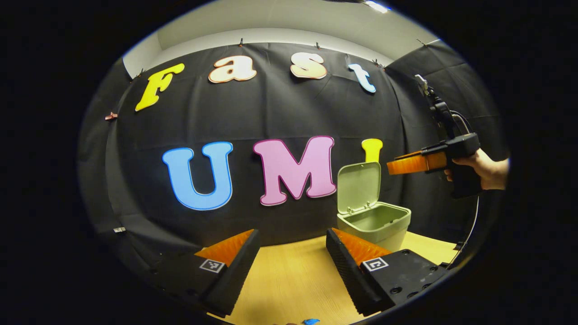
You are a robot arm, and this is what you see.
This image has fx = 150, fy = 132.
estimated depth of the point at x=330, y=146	610 millimetres.
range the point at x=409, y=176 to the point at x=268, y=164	892 millimetres.
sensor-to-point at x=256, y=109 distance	537 millimetres.
